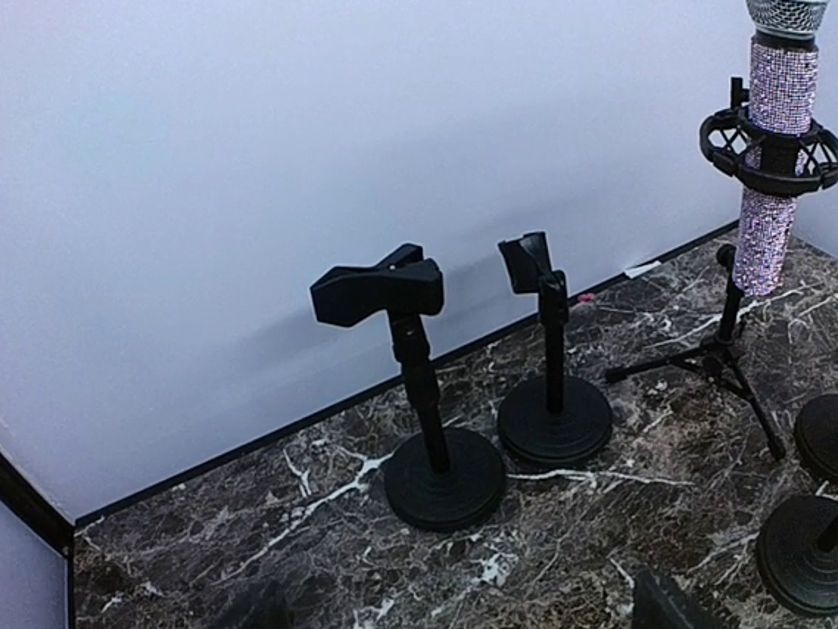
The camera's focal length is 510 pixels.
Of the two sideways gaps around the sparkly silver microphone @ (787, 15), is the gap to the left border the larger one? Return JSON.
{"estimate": "yes"}
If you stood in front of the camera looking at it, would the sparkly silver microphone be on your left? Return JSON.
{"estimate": "yes"}
